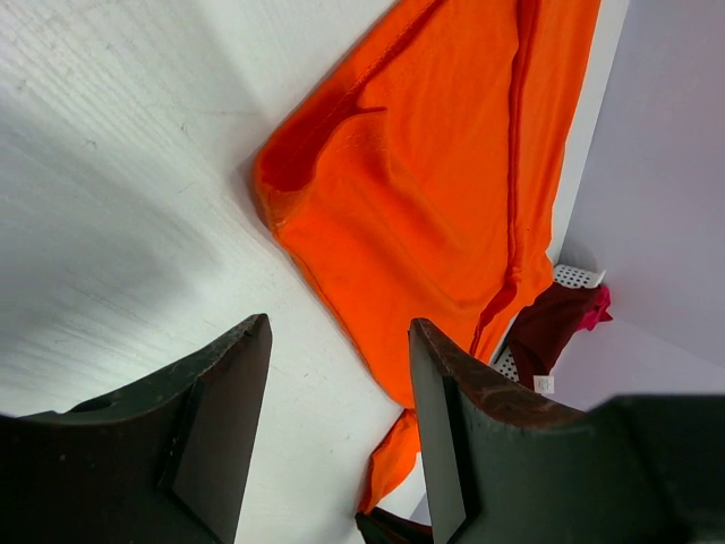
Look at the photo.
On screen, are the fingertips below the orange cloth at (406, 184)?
yes
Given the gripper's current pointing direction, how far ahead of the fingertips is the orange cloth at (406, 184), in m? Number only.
0.089
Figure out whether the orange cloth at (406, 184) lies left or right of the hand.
right
